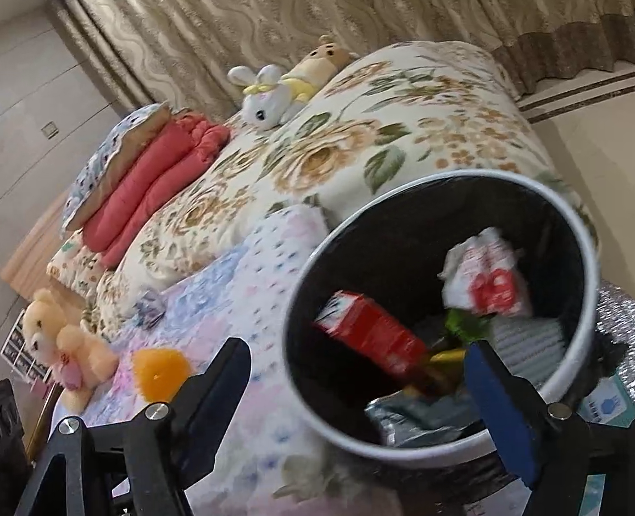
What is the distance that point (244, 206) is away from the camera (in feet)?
1.845

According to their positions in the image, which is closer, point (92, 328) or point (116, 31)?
point (92, 328)

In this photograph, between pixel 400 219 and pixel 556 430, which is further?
pixel 400 219

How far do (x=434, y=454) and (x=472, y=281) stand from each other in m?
0.138

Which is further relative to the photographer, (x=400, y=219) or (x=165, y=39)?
(x=165, y=39)

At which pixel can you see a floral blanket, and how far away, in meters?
(347,149), 0.446 meters

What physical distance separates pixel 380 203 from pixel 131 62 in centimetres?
192.1

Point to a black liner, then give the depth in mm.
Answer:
(552, 253), 177 mm

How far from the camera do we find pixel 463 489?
126 millimetres

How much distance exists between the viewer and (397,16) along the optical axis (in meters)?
1.106

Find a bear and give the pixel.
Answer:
(67,347)

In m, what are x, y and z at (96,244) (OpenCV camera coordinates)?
(-0.775, -0.044, 0.999)

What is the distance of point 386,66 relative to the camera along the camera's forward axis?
2.008 ft

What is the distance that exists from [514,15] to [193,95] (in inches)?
62.19

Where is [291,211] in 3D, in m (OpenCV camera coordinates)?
(-0.035, -0.062, 0.451)

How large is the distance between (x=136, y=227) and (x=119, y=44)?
50.16 inches

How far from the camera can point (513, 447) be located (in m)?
0.064

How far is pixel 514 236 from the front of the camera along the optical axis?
0.711 feet

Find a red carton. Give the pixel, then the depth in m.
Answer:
(375, 331), 0.225 m

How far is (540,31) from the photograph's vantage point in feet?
3.125

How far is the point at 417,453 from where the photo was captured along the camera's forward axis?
0.401ft
